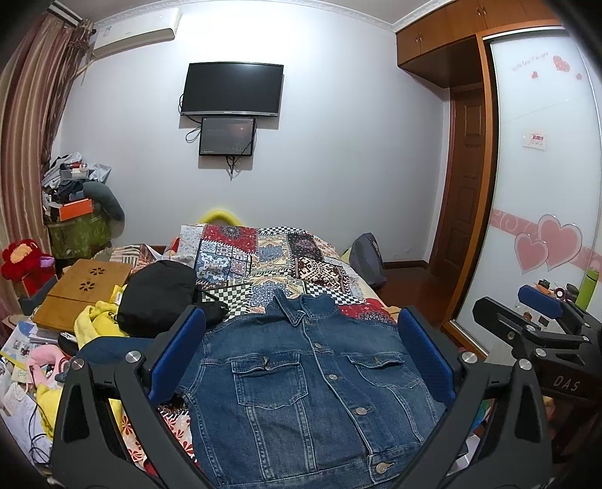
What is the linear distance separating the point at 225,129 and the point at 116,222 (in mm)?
1164

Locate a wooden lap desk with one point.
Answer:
(83, 293)

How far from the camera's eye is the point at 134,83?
3.624ft

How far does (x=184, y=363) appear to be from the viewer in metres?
0.084

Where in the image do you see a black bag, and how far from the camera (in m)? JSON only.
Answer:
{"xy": [158, 293], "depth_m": 0.475}

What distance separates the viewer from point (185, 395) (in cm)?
27.6

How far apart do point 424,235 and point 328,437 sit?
7.925 ft

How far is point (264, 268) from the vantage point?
2.836 feet

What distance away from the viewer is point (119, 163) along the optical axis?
1.300m

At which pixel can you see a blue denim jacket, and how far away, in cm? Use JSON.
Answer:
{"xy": [309, 380], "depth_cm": 33.1}

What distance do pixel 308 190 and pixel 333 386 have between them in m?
1.592

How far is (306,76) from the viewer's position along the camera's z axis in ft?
4.714

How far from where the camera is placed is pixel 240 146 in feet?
4.791

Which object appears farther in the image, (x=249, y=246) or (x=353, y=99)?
(x=353, y=99)

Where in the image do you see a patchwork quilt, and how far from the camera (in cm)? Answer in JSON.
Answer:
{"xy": [263, 260], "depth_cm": 92.3}

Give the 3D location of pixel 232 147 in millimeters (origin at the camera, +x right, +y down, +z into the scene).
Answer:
(-471, -659, 1446)

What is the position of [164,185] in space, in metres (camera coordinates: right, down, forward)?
(-1.021, -0.429, 1.474)

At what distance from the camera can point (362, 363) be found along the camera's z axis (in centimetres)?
39.7

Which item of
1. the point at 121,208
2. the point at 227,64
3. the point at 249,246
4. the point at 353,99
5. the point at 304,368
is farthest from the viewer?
the point at 353,99

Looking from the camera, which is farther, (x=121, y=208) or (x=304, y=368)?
(x=121, y=208)

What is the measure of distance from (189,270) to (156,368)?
2.055ft
